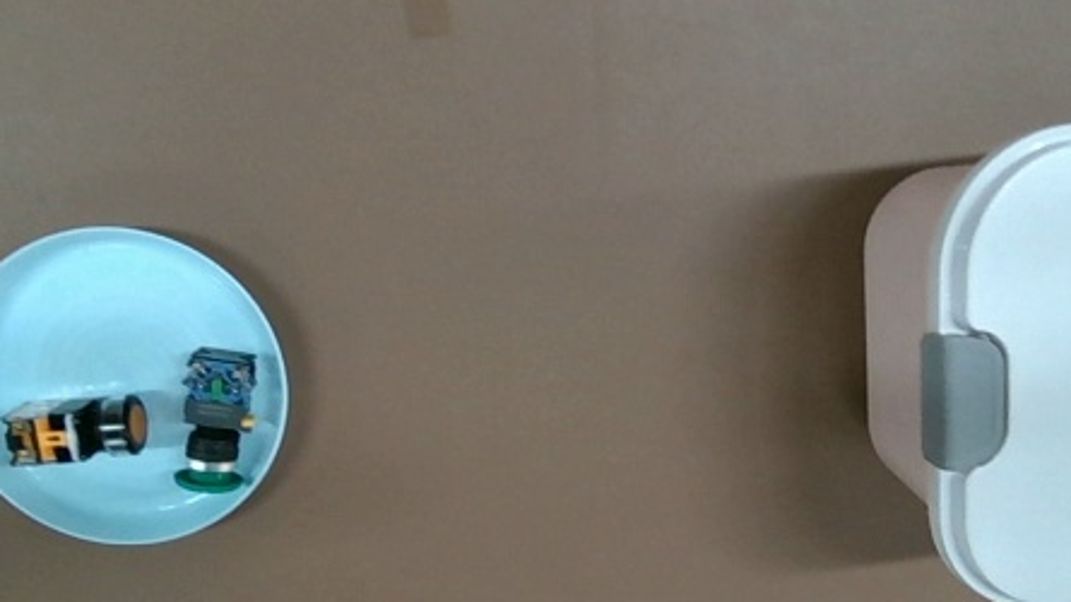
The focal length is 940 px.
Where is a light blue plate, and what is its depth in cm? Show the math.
Position in the image: (95, 309)
Edges: (117, 229), (117, 543)
Span in the image = 543 - 229 = 314 px
True span: about 18.1 cm
Depth = focal length * true span / span in the image = 940 * 18.1 / 314 = 54.2 cm
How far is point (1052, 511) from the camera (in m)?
0.440
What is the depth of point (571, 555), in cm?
58.7
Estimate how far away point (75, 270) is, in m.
0.517
